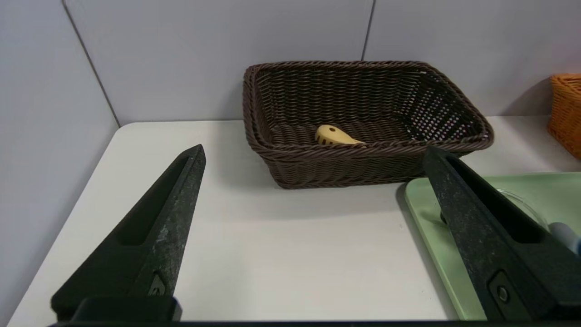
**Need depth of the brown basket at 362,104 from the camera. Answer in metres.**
The estimated depth of the brown basket at 362,104 from the camera is 0.486 metres.

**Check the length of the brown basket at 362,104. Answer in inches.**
At full length, the brown basket at 362,104 measures close to 11.7 inches.

